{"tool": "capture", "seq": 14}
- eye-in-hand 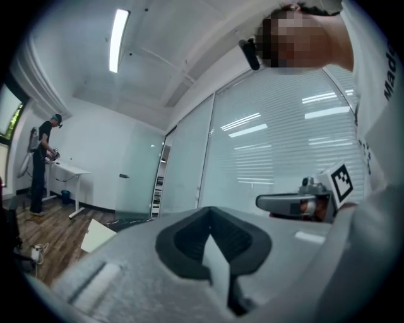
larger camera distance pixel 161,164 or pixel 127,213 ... pixel 161,164
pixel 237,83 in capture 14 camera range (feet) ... 2.8
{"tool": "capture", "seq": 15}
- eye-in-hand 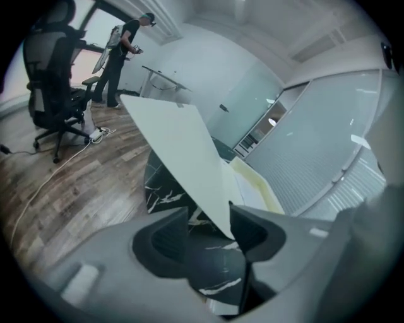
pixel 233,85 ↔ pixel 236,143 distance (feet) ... 4.2
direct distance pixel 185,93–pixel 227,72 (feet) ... 3.4
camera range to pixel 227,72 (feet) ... 5.1
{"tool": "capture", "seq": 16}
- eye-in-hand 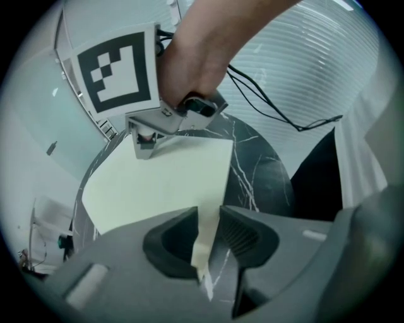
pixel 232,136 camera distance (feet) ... 0.9
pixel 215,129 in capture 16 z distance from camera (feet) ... 1.0
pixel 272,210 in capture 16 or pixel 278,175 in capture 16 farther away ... pixel 278,175 in capture 16
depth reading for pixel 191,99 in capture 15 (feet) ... 6.4
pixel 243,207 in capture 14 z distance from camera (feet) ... 1.7
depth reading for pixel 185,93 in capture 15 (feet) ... 6.2
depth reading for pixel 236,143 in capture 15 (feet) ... 7.2
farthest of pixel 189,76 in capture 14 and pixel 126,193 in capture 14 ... pixel 126,193 in capture 14
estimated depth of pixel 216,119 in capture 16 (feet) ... 1.1
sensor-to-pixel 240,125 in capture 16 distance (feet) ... 1.0
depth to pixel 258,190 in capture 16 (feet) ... 0.6
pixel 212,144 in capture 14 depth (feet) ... 2.9
